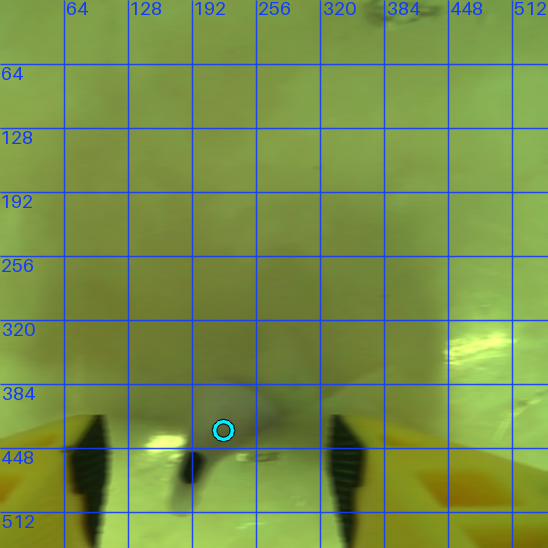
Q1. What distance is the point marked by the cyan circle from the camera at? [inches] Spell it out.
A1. four inches

